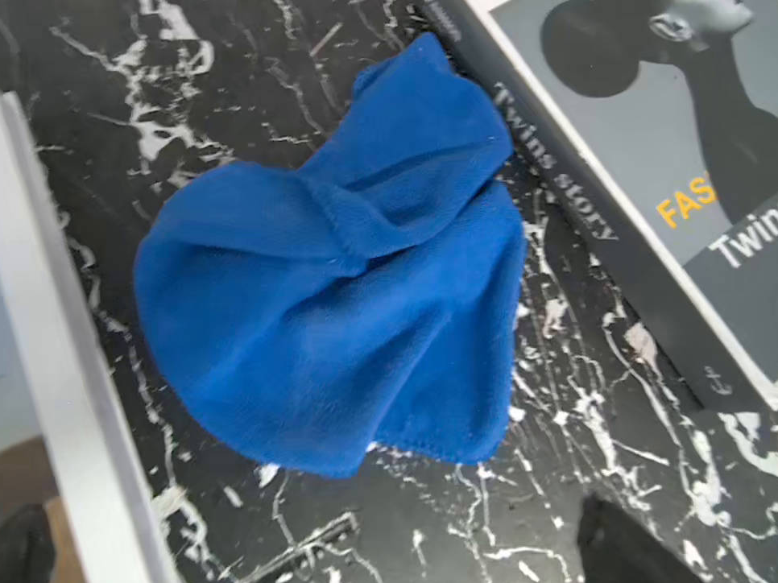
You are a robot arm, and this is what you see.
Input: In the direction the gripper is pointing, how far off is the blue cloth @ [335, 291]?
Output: About 142 mm along the axis.
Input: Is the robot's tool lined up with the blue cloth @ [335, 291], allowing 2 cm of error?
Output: No
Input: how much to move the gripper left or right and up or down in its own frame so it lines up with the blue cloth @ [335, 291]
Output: You'd move 4 mm right and 46 mm down.
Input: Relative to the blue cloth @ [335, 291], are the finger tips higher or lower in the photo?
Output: In the photo, the finger tips appear lower than the blue cloth @ [335, 291].
